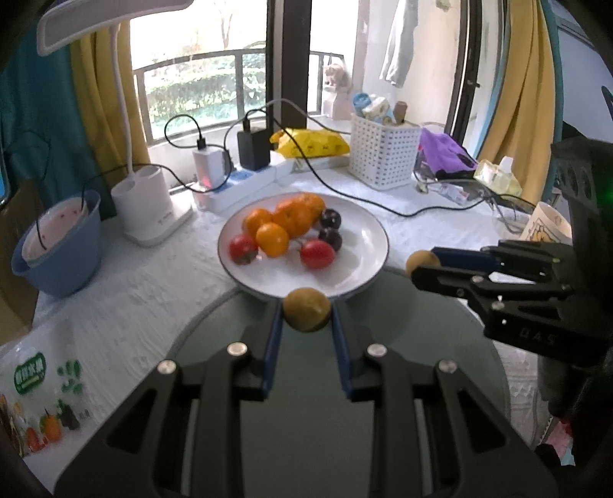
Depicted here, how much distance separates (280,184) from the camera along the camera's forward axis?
1.265ft

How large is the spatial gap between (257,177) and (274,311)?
0.295 meters

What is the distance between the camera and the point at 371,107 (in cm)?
30.9

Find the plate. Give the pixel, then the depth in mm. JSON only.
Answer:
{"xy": [368, 230], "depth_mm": 265}

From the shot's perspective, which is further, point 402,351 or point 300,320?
point 402,351

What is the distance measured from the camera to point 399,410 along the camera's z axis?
4.9cm

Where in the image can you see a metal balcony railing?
(239, 76)

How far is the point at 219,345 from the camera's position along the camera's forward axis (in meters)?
0.176

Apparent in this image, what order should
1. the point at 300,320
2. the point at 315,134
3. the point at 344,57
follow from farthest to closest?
the point at 344,57 → the point at 315,134 → the point at 300,320

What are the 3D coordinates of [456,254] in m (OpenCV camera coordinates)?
(0.114, 0.005, 0.151)

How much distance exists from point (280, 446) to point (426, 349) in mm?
145

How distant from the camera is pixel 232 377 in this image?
0.217 ft

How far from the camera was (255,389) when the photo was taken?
0.218ft

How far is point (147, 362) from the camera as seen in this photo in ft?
0.503

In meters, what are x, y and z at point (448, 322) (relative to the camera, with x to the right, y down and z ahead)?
(0.142, 0.073, 0.193)

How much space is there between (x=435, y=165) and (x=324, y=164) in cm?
23.0

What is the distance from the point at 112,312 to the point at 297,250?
22.2 cm

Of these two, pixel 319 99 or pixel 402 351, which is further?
pixel 319 99

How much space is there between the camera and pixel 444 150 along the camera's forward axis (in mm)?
437
